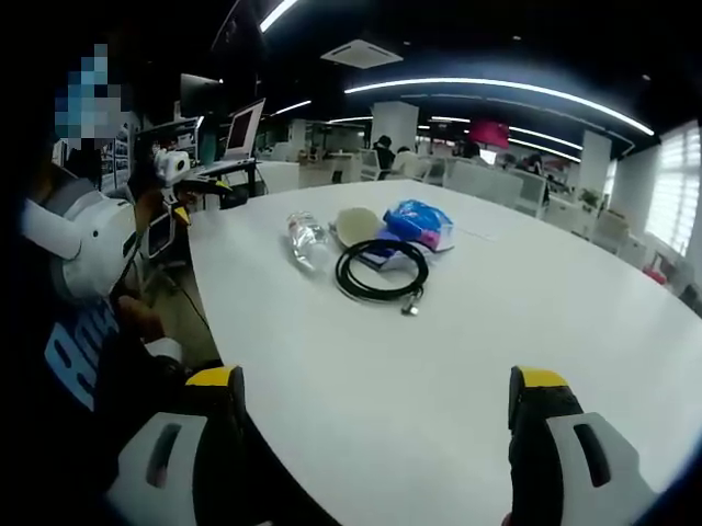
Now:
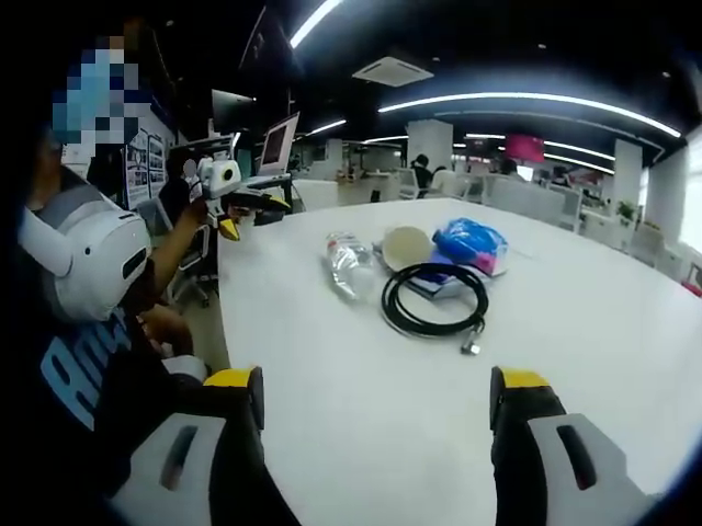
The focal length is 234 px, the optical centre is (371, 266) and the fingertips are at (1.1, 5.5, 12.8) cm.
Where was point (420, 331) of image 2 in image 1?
[368, 296]
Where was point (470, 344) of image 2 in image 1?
[409, 306]
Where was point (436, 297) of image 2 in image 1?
[382, 268]
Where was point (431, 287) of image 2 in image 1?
[379, 260]
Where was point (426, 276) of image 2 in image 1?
[375, 251]
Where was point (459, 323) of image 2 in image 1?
[400, 289]
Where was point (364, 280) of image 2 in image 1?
[321, 255]
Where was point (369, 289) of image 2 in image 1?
[324, 263]
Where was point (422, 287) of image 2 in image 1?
[371, 260]
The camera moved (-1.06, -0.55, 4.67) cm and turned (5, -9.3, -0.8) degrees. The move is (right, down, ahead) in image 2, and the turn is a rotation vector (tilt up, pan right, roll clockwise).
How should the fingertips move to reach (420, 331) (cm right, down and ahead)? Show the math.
Same point in image 1: (368, 296)
Lens distortion: too large to triangulate
Depth by eye ≈ 23.3 cm
Right of the camera ≈ 5.1 cm
Down from the camera ≈ 6.8 cm
From the fingertips = (right, down, depth) - fingertips = (5.1, 6.8, 23.3) - (1.1, 5.5, 12.8) = (4.0, 1.3, 10.5) cm
If I closed now, would that point be between the fingertips? no
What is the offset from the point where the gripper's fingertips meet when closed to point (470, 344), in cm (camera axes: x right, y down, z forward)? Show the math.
Same point in image 1: (409, 306)
Lens distortion: too large to triangulate
Depth by eye ≈ 21.1 cm
Right of the camera ≈ 9.9 cm
Down from the camera ≈ 7.9 cm
From the fingertips = (right, down, depth) - fingertips = (9.9, 7.9, 21.1) - (1.1, 5.5, 12.8) = (8.8, 2.4, 8.3) cm
If I closed now, would that point be between the fingertips? no
